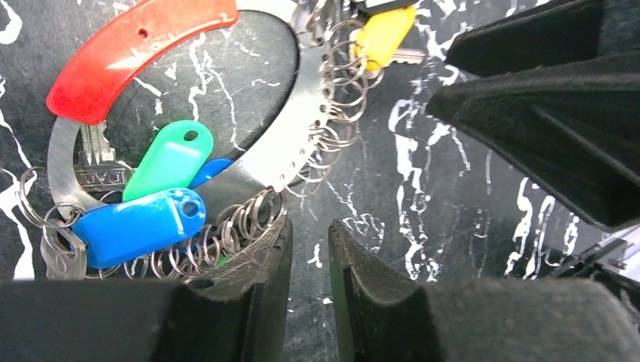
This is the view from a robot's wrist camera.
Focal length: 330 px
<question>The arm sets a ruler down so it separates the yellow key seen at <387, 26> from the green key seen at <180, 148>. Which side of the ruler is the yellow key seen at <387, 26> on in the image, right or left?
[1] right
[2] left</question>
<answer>[1]</answer>
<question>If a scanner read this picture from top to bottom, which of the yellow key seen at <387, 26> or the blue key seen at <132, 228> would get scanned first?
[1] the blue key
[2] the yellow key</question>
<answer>[2]</answer>
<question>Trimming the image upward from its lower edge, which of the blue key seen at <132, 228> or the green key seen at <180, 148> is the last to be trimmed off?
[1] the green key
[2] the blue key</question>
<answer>[1]</answer>
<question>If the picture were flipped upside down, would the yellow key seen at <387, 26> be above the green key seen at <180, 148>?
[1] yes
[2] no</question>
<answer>[2]</answer>
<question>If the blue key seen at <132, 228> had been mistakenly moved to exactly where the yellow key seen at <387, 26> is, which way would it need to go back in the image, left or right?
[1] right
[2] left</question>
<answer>[2]</answer>
